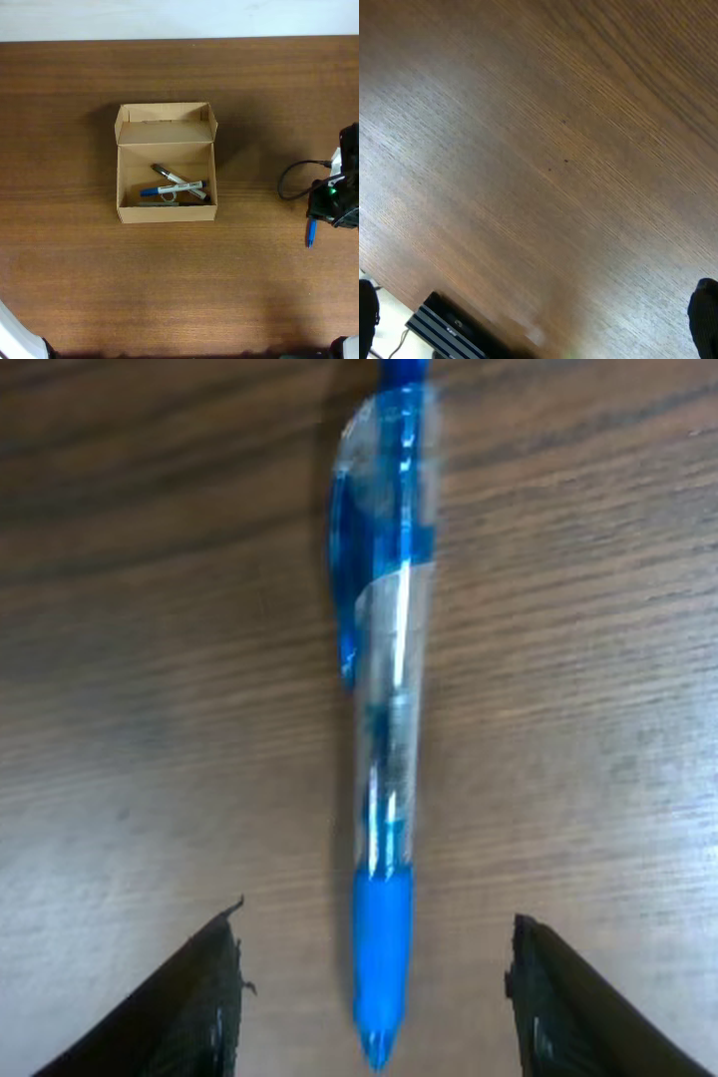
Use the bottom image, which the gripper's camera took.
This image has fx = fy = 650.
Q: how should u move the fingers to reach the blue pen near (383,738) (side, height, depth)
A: Right by 0.00 metres / up by 0.02 metres / forward by 0.03 metres.
